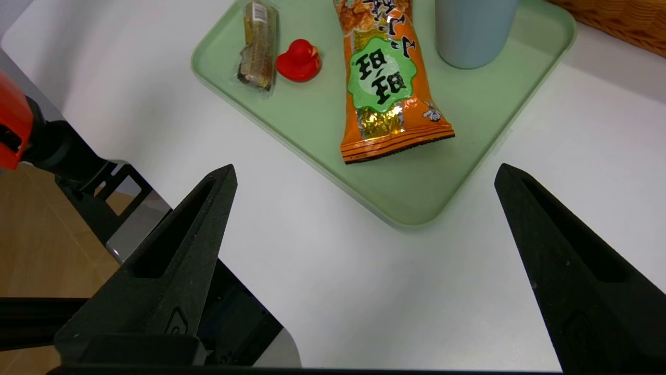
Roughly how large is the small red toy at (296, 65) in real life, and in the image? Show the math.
True span ≈ 4.7 cm
Opposite edges: (285, 77), (315, 47)
Span in the image = √((315 - 285)² + (77 - 47)²) = 42 px
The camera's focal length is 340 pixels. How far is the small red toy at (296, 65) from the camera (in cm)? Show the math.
Depth = focal length × true span / span in the image = 340 × 4.7 / 42 = 38.0 cm
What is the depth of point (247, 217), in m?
0.370
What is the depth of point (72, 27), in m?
0.559
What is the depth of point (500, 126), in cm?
32.3
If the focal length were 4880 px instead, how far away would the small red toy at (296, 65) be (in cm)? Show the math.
Depth = focal length × true span / span in the image = 4880 × 4.7 / 42 = 546.1 cm
